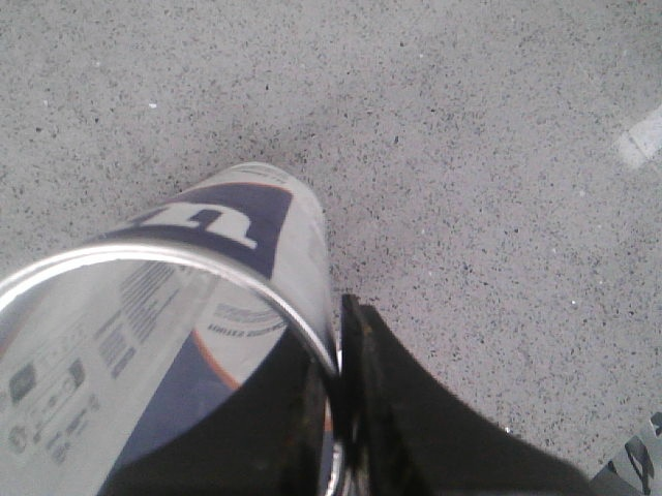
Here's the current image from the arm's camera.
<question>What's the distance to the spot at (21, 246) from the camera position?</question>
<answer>11 inches</answer>
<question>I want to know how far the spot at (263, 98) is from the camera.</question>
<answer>12 inches</answer>
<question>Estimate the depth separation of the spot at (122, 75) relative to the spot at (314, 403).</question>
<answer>8 inches</answer>
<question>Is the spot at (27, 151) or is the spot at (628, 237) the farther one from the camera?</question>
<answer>The spot at (628, 237)</answer>
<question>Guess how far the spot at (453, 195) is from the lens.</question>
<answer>13 inches</answer>
